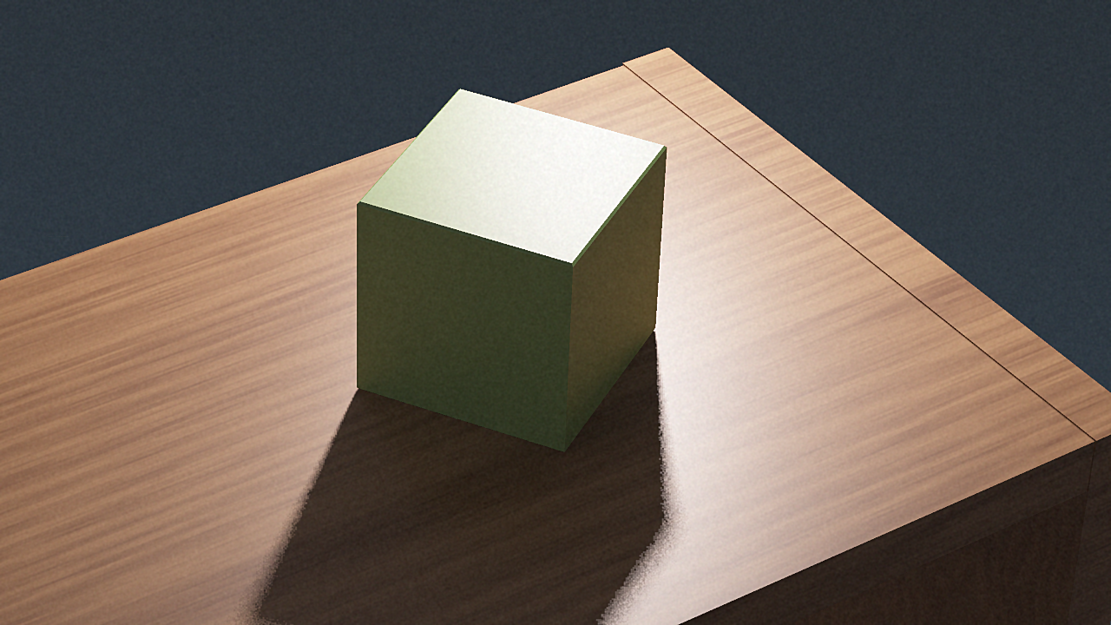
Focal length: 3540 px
Q1. What is the distance between the camera and the block located at (509, 267)? A rough figure will do.
A1. 84cm

Q2. distance from camera to the spot at (517, 404)? A rough figure will do.
A2. 86cm

Q3. Please give distance of the block located at (509, 267) from the spot at (1075, 405). A rough figure will do.
A3. 15cm

Q4. How far does the spot at (31, 138) lie from the point of view of this shot? A rough figure will do.
A4. 295cm

